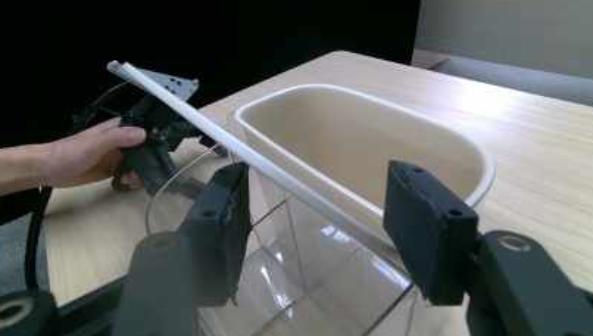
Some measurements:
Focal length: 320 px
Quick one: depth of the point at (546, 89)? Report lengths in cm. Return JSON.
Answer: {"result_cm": 137.9}
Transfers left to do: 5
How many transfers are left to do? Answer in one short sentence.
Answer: There are 5 transfers left to do.
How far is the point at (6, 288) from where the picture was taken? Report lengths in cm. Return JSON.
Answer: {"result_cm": 114.4}
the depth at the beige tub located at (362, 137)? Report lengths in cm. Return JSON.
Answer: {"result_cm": 23.1}
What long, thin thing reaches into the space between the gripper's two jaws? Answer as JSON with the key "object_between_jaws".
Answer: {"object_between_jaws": "white bar"}
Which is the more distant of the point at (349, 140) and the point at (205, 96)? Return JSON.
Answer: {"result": "point at (205, 96)"}
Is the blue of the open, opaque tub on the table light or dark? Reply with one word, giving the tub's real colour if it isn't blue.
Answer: Beige
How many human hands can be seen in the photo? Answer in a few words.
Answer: Just one hand
